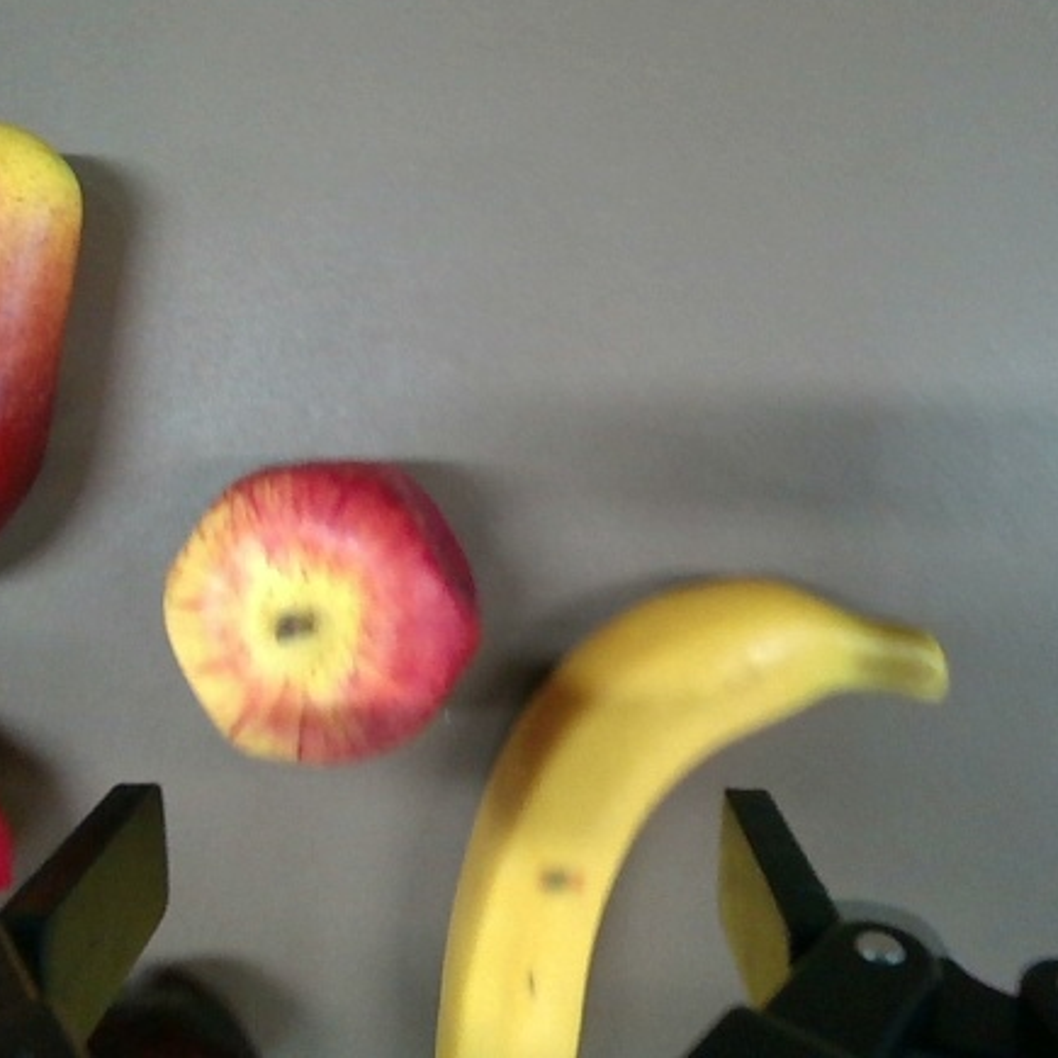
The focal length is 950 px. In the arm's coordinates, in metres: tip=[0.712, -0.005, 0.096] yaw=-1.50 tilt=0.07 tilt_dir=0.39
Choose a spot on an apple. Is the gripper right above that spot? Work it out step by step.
Apple: pixel (317, 589)
Spot straight below the gripper: (473, 701)
Error right in the image ~ -0.028 m
Error up in the image ~ 0.040 m
Image right, in the arm's axes = (cos(yaw), sin(yaw)) = (cos(-1.50), sin(-1.50)) = (0.071, -0.997)
Image up, in the arm's axes = (-sin(yaw), cos(yaw)) = (0.997, 0.071)
Move = error right * image right + error up * image up = -0.028 * (0.071, -0.997) + 0.040 * (0.997, 0.071) = (0.038, 0.031) m
New position = tip + move = (0.712, -0.005) + (0.038, 0.031) = (0.750, 0.026) m
Distance to move = sqrt(0.038**2 + 0.031**2) = 0.049 m
Lined up (within 0.02 m)? 0.049 >= 0.02, so no
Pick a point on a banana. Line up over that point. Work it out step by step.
Banana: pixel (706, 662)
Spot straight below the gripper: (473, 701)
Error right in the image ~ 0.058 m
Error up in the image ~ 0.017 m
Image right, in the arm's axes = (cos(yaw), sin(yaw)) = (cos(-1.50), sin(-1.50)) = (0.071, -0.997)
Image up, in the arm's axes = (-sin(yaw), cos(yaw)) = (0.997, 0.071)
Move = error right * image right + error up * image up = 0.058 * (0.071, -0.997) + 0.017 * (0.997, 0.071) = (0.021, -0.057) m
New position = tip + move = (0.712, -0.005) + (0.021, -0.057) = (0.733, -0.062) m
Distance to move = sqrt(0.021**2 + (-0.057)**2) = 0.061 m
Lined up already (within 0.02 m)? 0.061 >= 0.02, so no
